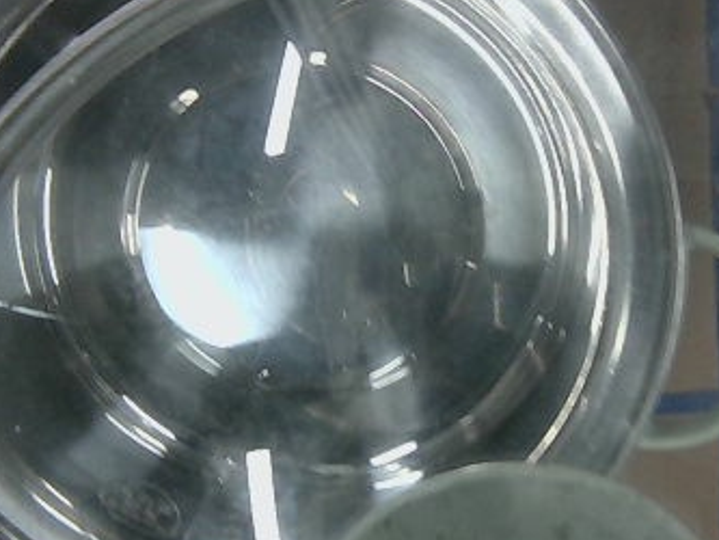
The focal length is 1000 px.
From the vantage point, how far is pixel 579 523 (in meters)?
0.146

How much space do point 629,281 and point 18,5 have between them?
0.615ft

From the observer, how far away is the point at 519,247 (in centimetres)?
29.2

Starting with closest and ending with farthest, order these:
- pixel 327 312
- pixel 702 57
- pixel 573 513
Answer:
pixel 573 513 < pixel 327 312 < pixel 702 57

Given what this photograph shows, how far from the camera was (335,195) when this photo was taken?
0.290 metres

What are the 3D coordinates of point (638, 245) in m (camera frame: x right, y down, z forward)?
(0.079, -0.007, 0.277)

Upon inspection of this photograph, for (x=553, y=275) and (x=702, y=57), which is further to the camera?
(x=702, y=57)

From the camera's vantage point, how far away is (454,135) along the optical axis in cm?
28.5

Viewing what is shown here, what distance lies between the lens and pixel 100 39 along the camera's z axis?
185mm

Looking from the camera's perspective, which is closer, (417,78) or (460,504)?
(460,504)

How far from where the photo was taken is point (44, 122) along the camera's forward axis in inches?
7.43

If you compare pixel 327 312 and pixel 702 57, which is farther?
pixel 702 57

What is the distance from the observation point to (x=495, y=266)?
0.297m

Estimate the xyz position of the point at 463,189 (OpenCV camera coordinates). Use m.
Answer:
(0.030, -0.024, 0.290)

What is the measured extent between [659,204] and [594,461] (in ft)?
0.269

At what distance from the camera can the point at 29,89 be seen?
189mm

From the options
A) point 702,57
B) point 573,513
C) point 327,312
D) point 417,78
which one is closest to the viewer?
point 573,513

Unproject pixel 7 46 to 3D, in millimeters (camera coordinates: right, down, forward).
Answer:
(-99, -63, 292)

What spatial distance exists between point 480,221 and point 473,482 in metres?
0.151

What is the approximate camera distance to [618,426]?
0.966ft

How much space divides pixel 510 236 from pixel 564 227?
17mm

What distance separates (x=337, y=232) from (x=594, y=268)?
0.076m
